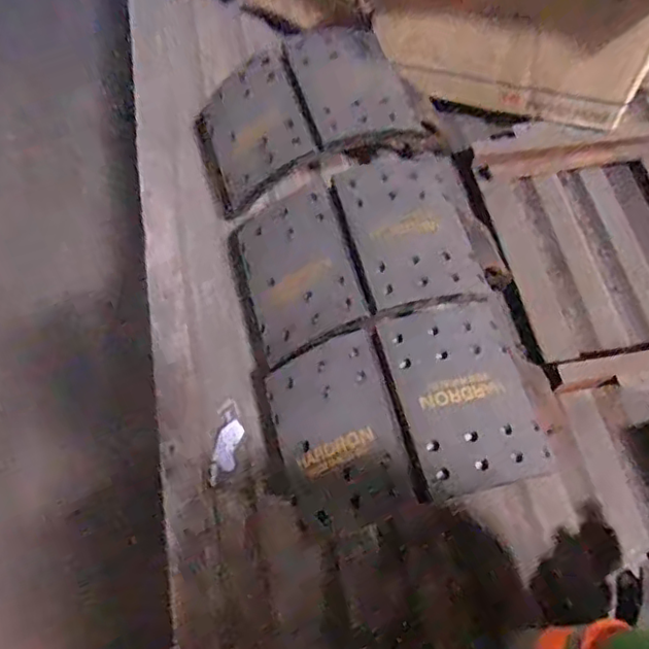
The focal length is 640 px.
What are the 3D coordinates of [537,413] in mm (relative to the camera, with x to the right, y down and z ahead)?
(229, 96, 687)

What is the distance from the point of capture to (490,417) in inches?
25.83

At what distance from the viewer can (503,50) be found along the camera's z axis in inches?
35.66

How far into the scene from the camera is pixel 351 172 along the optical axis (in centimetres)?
77.4

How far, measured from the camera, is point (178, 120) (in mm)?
1005

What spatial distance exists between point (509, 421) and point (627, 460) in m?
0.245

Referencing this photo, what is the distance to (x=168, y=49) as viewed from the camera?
1.063 meters

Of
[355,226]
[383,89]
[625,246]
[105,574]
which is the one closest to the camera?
[355,226]

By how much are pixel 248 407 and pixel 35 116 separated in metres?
1.475

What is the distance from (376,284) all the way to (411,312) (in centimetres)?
5.1

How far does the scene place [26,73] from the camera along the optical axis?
6.192 feet

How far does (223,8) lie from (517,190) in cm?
60.0

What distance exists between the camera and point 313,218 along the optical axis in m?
0.768

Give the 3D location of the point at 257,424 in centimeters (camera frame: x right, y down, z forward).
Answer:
(-8.6, 12.7, 81.0)

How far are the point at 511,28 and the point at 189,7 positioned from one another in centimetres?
56.2

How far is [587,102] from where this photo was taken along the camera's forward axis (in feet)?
3.057

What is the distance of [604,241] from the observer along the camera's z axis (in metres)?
0.943

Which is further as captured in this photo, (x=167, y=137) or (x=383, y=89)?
(x=167, y=137)

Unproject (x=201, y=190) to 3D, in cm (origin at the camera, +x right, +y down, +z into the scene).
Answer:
(-18.4, -20.1, 95.5)

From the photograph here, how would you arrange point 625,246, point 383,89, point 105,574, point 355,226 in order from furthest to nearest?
point 105,574 > point 625,246 > point 383,89 > point 355,226

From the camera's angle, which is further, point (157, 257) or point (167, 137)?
point (167, 137)

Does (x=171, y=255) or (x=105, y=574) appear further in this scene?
(x=105, y=574)

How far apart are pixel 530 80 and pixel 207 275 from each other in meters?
0.546
